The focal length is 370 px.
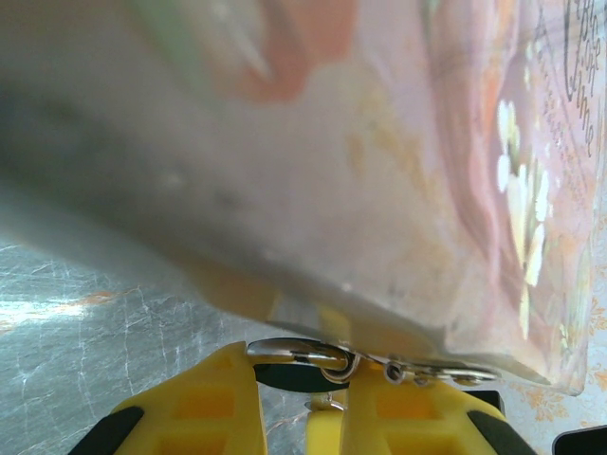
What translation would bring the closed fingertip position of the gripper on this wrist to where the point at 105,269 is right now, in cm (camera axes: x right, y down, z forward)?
(-8.0, -1.8, 5.7)

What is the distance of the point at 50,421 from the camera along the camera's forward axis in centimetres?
15.6

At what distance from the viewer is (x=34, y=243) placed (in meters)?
0.128

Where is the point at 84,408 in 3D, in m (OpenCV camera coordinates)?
(-0.096, 0.081, 0.166)

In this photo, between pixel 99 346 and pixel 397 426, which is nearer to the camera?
pixel 397 426

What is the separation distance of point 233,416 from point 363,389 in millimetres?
26

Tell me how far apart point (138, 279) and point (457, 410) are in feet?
0.459

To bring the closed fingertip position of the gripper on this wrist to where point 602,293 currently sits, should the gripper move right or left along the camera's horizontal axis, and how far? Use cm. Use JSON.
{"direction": "right", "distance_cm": 43.8}

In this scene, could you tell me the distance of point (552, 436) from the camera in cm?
53.7

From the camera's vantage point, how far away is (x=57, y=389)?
0.504ft

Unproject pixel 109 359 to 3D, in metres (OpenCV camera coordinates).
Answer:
(-0.085, 0.059, 0.167)

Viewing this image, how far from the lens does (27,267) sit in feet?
0.426

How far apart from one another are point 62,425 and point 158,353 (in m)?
0.047

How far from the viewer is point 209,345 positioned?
0.210 m

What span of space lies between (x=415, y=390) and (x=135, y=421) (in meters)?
0.049

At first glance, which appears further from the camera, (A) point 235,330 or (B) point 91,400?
(A) point 235,330

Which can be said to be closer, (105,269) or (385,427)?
(385,427)

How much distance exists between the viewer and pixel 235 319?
220 mm

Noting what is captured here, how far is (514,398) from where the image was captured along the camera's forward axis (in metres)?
0.573

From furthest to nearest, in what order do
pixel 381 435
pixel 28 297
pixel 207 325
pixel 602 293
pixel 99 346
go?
pixel 602 293
pixel 207 325
pixel 99 346
pixel 28 297
pixel 381 435

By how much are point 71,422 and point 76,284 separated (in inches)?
2.69

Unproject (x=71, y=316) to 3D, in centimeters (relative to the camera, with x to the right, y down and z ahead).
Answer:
(-9.0, 3.5, 14.7)

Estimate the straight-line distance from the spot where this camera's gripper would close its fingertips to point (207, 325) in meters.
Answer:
0.124

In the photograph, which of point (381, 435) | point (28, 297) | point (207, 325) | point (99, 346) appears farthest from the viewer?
point (207, 325)

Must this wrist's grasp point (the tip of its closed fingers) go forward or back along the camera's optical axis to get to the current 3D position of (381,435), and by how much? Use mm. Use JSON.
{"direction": "back", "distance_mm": 35}

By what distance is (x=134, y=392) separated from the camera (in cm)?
18.3
